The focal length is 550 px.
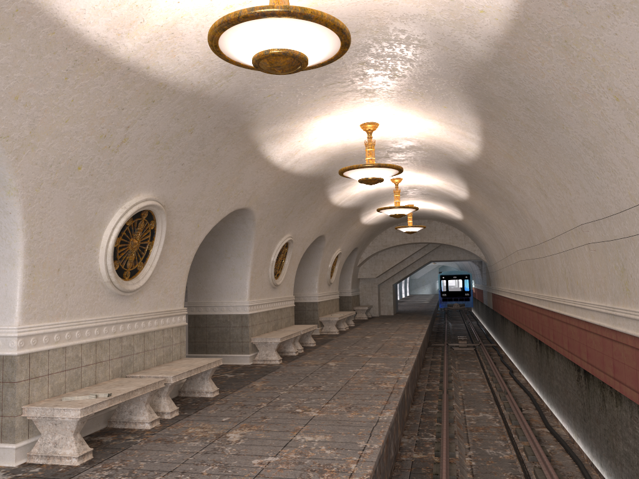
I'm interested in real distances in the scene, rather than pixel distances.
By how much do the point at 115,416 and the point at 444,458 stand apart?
4209 mm

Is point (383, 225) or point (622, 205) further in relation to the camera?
point (383, 225)

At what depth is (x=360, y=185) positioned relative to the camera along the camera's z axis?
43.7 ft

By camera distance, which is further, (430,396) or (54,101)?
(430,396)

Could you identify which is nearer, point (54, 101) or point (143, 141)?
point (54, 101)

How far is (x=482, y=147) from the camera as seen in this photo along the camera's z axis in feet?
26.9

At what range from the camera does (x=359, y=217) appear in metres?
17.3

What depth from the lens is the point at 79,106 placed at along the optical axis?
15.7 ft

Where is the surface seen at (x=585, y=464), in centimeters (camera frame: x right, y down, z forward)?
(366, 310, 761)

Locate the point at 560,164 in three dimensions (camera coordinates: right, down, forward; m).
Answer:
(2.67, -0.83, 6.15)

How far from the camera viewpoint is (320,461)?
15.9 ft

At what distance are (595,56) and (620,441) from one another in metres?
4.71

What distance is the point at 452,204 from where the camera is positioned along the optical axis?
1600 centimetres

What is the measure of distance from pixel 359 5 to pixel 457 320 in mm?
33541

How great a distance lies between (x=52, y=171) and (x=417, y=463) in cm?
608

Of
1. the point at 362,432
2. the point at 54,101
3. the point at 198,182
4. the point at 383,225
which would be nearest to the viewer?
the point at 54,101

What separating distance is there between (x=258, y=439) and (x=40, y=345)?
229 cm

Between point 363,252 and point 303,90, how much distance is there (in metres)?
16.5

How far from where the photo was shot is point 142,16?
14.5 ft

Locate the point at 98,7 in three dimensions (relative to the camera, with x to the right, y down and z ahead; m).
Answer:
(-1.63, -1.71, 4.09)

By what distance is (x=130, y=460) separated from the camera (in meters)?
4.98

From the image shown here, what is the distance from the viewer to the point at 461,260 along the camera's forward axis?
25228mm

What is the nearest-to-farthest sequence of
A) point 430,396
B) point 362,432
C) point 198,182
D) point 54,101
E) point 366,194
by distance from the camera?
point 54,101 < point 362,432 < point 198,182 < point 430,396 < point 366,194
